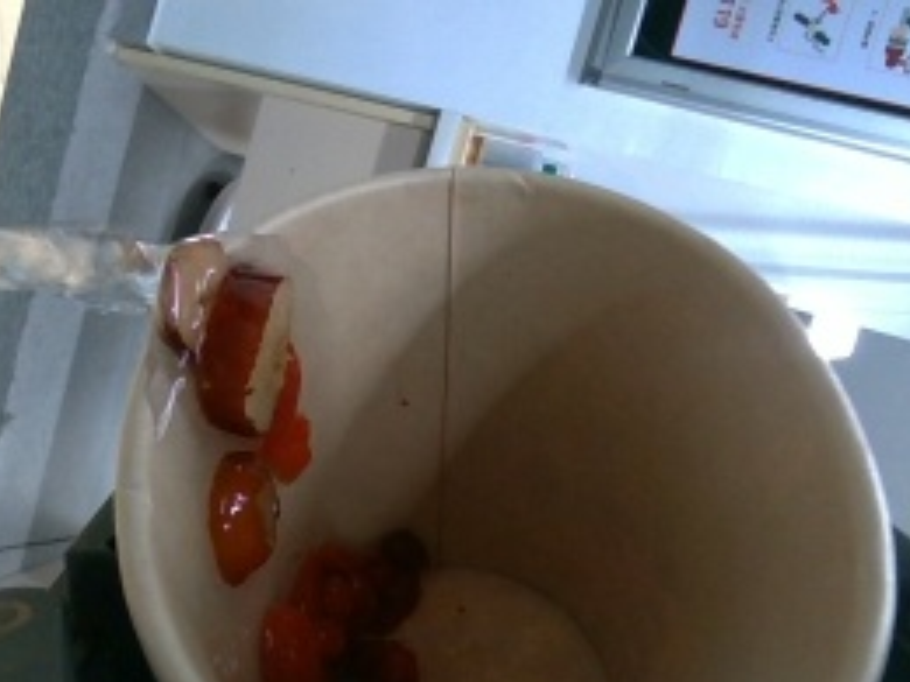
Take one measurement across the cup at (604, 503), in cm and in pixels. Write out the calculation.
Real span ≈ 7.3 cm
Edge pixels: (117, 503), (883, 503)
Span in the image = 883 - 117 = 766 px
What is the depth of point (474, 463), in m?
0.144
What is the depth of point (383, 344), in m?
0.115
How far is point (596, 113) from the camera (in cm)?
137.0
